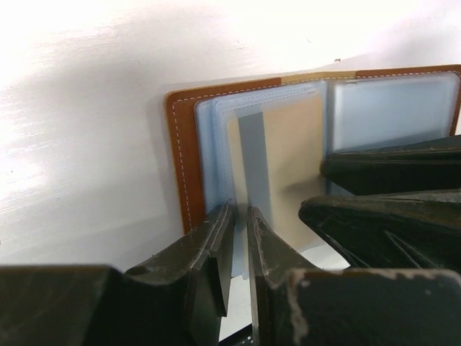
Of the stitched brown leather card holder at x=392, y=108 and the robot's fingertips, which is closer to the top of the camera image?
The stitched brown leather card holder at x=392, y=108.
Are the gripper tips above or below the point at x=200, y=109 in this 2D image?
Below.
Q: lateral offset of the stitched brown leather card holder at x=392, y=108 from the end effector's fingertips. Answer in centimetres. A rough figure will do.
9 cm right.
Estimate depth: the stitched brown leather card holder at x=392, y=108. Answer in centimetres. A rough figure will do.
18 cm.
